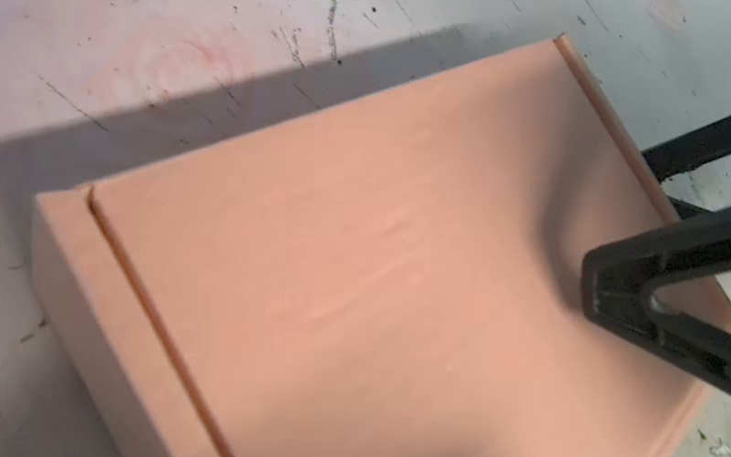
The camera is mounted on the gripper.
In this picture, how far from the camera is the surface at [554, 359] in centimeters? 13.4 centimeters
Range to the surface at [522, 55] in centimeters? 17.3 centimeters
What depth does the camera see the surface at [444, 223] at in centimeters? 13.4 centimeters
Need depth of the surface at [435, 199] from the camera. Measure in centimeters. 13.6 centimeters
Which is farther from the spot the photo was taken from, the surface at [246, 190] or the surface at [306, 86]? the surface at [306, 86]
So how far is the surface at [246, 190] from the surface at [306, 86] in centimeters? 8.0 centimeters
How far is the surface at [152, 298] from where the picture was taken in centimeters? 9.8 centimeters
How far does the surface at [522, 55] sit from the surface at [152, 298] in centimeters? 12.3 centimeters
